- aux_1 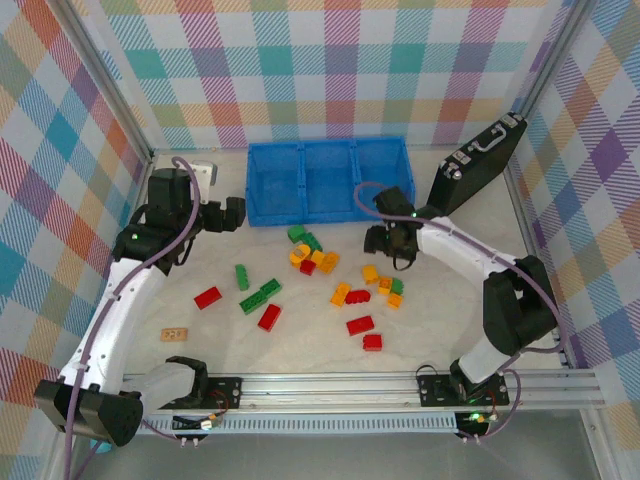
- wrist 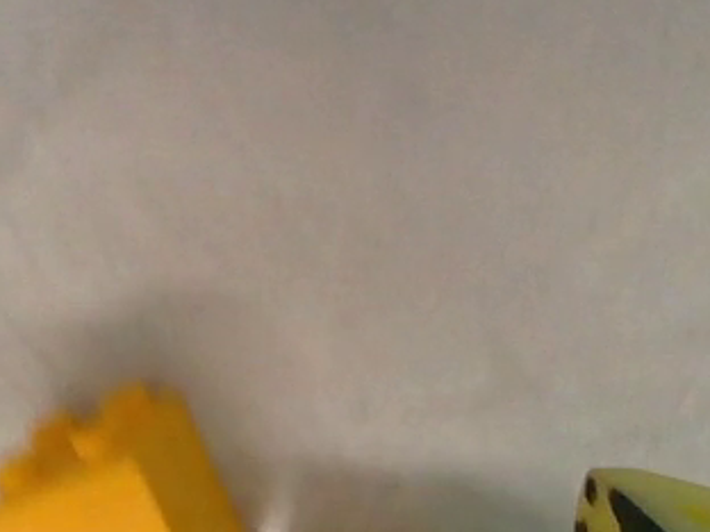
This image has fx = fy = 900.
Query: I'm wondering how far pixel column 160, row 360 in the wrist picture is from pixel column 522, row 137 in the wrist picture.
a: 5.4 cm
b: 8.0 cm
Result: b
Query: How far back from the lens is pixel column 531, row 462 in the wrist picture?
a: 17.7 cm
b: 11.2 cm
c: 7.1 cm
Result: a
